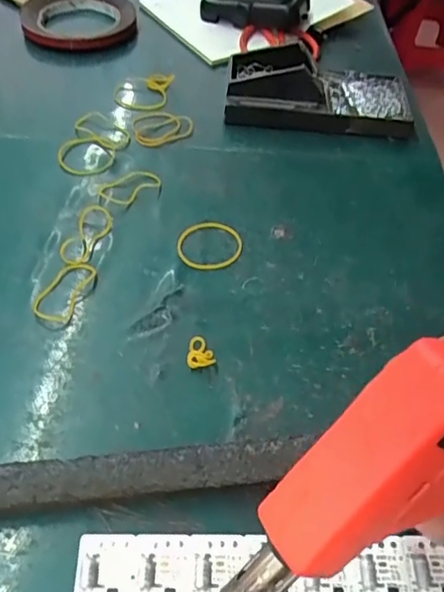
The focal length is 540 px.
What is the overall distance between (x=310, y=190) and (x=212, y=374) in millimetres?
192

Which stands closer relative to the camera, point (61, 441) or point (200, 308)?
point (61, 441)

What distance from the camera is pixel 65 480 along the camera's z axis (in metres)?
0.254

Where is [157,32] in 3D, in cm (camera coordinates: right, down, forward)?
(-7.0, -28.6, 60.0)

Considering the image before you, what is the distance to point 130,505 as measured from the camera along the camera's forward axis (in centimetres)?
26.3

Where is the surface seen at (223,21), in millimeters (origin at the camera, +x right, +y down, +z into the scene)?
(1, -294, 595)

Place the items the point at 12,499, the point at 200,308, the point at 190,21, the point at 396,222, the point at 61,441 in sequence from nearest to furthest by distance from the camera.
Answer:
the point at 12,499 < the point at 61,441 < the point at 200,308 < the point at 396,222 < the point at 190,21

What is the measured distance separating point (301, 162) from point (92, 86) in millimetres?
291

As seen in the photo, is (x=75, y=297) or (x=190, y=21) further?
(x=190, y=21)

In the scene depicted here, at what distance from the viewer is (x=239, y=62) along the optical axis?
0.512 metres

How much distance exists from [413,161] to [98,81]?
0.356 meters

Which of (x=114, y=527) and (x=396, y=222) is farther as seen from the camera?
(x=396, y=222)

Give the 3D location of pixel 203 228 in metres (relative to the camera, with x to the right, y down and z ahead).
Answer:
(-0.013, -0.048, 0.391)

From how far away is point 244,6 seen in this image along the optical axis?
58.8cm

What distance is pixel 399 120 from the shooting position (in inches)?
18.51

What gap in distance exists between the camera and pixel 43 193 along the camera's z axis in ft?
1.351

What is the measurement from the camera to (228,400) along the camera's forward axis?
305 millimetres

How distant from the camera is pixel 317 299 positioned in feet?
1.163

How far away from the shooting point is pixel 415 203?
0.422m

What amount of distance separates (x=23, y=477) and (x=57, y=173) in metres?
0.251

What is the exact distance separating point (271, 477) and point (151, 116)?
0.350 meters

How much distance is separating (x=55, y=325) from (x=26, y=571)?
0.139 meters

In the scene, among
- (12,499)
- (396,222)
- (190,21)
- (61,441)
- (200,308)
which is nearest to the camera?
(12,499)
